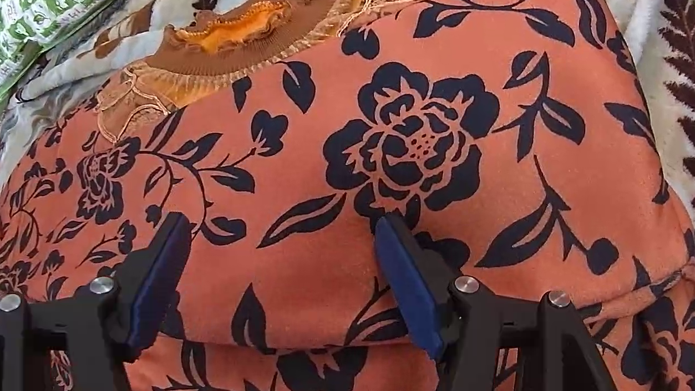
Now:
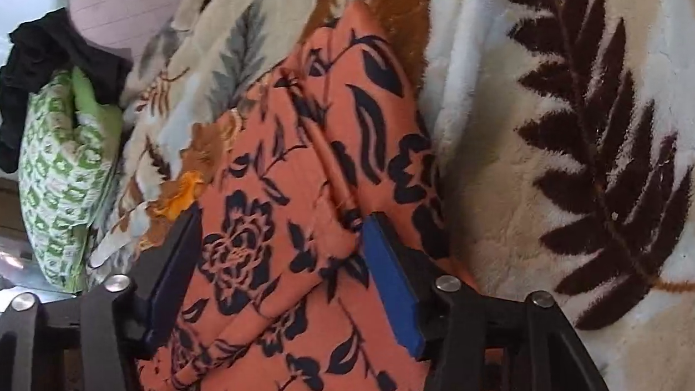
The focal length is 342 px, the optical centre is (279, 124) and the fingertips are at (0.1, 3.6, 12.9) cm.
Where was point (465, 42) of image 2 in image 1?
[647, 13]
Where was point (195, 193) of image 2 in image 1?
[271, 22]
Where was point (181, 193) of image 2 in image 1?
[242, 20]
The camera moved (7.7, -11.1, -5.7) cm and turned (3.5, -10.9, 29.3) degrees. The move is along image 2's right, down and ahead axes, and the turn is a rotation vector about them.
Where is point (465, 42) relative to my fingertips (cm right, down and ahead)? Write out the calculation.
Match in image 1: (647, 13)
Lens distortion: too large to triangulate
Estimated depth ≈ 12.1 cm
Right of the camera ≈ 7.6 cm
Down from the camera ≈ -3.4 cm
Offset = (right, down, depth) − fingertips = (7.6, -3.4, 12.1) − (0.1, 3.6, 12.9) = (7.5, -7.0, -0.8) cm
Between the fingers? no
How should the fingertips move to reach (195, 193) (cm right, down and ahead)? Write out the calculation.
Match in image 1: (271, 22)
Lens distortion: small
Corrected for the turn = (271, 22) rotated by (-3.5, 10.9, -29.3) degrees = (290, 44)
Shift in y = 44 − 193 = -149 px
Pixels from centre = 44 − 124 = -80 px
Depth = (focal length × move down − pixels from centre × move ahead) / shift = (342 × (-11.1) − (-80) × (-5.7)) / (-149) = (-3796.2 − 456) / (-149) = -4252.2 / (-149) = 28.5 cm
Right of the camera ≈ -7.3 cm
Down from the camera ≈ 6.0 cm
Offset = (right, down, depth) − fingertips = (-7.3, 6.0, 28.5) − (0.1, 3.6, 12.9) = (-7.4, 2.4, 15.6) cm
Between the fingers? no
